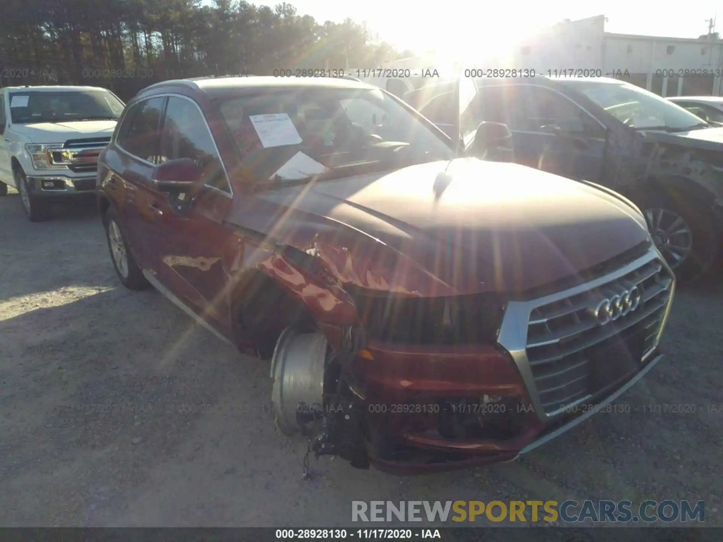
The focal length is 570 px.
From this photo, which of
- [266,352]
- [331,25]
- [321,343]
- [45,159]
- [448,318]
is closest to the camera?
[448,318]

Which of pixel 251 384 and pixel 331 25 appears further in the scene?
pixel 331 25

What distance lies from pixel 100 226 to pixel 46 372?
4780mm

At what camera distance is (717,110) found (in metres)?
9.39

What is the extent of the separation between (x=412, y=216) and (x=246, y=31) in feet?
109

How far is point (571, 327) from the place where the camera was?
2211 mm

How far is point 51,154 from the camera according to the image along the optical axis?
26.5ft

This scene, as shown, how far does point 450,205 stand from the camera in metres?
2.62

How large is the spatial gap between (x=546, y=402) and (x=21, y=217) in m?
9.30

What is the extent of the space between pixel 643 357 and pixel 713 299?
8.22 feet

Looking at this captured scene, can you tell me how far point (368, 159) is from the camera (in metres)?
3.43

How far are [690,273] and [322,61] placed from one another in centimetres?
3201

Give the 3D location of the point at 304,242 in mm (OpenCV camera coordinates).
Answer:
(-246, -123, 2486)

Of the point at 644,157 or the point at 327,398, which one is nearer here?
the point at 327,398

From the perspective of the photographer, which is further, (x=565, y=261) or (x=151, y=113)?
(x=151, y=113)

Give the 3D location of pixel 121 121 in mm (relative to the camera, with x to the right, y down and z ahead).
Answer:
(-2102, -1305, 5008)

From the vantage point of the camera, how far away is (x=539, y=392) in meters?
2.15

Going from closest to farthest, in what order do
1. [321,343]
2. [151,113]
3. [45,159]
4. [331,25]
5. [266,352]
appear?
1. [321,343]
2. [266,352]
3. [151,113]
4. [45,159]
5. [331,25]

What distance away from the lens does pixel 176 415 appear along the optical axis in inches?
131

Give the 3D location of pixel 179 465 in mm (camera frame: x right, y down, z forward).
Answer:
(-915, 976, 2879)

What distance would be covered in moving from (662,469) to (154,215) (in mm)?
3306

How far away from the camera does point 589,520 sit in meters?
2.46

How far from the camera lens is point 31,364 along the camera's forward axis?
13.1ft
